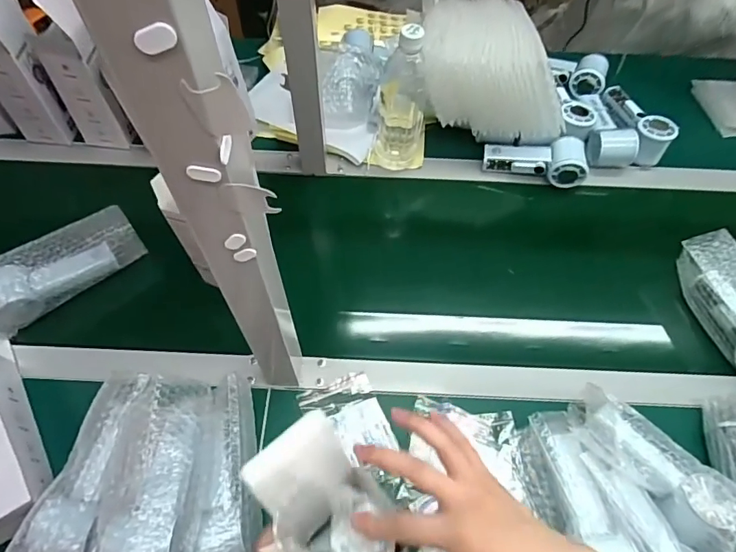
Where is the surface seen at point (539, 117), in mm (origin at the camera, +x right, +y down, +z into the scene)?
(244, -227, 685)

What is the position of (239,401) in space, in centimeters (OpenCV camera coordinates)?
(-13.8, 13.6, 51.9)

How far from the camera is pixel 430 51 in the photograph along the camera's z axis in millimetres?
642

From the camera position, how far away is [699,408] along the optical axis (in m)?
0.574

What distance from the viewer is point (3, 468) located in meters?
0.469

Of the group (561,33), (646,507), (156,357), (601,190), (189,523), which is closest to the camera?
(189,523)

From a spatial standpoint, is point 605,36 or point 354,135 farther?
point 605,36

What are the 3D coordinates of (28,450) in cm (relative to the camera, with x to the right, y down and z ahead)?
(-36.3, 18.6, 51.4)

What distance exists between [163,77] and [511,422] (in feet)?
1.660

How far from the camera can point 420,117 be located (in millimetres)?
692

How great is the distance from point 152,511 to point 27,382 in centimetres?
30.0

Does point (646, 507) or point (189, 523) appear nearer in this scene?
point (189, 523)

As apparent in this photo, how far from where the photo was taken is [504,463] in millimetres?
538

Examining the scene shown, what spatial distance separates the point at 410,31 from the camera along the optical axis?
0.584 metres

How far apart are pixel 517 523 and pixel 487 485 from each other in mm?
29

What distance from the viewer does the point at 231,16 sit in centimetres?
120.5

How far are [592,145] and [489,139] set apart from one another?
0.548 ft

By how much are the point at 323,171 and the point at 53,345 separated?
1.501ft

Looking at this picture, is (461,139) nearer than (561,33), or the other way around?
(461,139)

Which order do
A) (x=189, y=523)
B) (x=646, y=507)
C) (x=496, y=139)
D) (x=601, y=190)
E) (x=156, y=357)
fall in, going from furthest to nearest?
(x=601, y=190) → (x=496, y=139) → (x=156, y=357) → (x=646, y=507) → (x=189, y=523)

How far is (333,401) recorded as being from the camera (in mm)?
578

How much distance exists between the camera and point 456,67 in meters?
0.633

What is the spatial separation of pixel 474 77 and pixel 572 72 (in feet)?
0.994
